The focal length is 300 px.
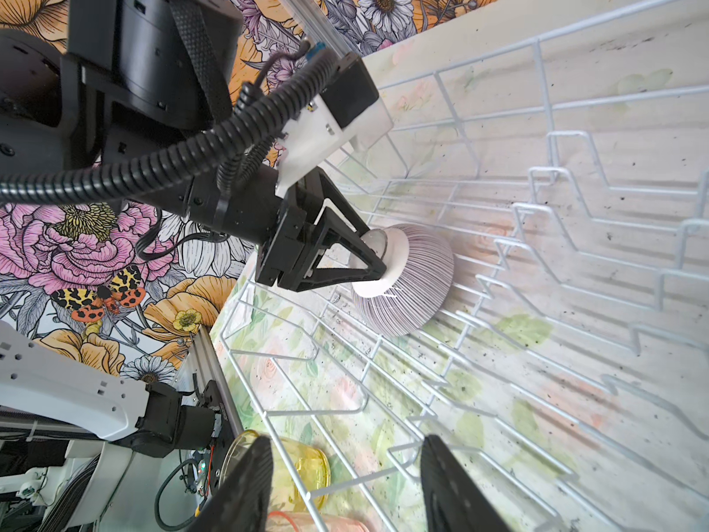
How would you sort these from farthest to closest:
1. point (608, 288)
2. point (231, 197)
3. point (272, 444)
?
point (272, 444) → point (608, 288) → point (231, 197)

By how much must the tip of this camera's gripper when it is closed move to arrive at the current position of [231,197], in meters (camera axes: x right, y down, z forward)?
(-0.079, -0.097, 0.108)

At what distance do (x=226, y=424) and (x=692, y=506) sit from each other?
0.525 meters

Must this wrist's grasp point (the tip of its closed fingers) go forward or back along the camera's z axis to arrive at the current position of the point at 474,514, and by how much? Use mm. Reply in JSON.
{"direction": "back", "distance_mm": 30}

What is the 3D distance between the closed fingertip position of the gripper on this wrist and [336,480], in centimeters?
26.7

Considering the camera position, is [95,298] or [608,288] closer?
[608,288]

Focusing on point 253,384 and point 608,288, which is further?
point 253,384

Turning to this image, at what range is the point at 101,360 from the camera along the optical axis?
0.642 meters

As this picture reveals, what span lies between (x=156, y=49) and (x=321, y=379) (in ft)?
1.105

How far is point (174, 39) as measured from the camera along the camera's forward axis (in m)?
0.147

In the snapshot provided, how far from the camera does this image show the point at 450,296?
30.3cm

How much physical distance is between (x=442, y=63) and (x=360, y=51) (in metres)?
0.346

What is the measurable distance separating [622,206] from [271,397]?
0.447m

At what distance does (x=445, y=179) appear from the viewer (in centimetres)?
37.4

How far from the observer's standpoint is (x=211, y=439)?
458 millimetres

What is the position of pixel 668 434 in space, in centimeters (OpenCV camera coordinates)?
(18.1, 9.1, 17.3)

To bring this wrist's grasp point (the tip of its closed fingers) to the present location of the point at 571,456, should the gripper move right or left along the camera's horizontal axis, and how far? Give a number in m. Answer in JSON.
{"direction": "right", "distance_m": 0.147}

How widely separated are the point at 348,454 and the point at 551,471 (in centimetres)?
18.7

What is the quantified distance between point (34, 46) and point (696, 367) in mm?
414

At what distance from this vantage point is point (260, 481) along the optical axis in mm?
77

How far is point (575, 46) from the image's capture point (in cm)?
32.6

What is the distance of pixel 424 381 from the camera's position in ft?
0.921

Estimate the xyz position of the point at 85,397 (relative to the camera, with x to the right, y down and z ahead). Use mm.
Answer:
(-310, 141, 325)

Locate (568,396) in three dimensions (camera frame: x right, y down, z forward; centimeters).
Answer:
(15.0, 8.6, 21.0)

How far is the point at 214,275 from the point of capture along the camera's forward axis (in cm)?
73.5

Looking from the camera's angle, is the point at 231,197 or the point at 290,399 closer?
the point at 231,197

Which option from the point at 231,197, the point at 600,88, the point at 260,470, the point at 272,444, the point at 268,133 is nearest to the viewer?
the point at 260,470
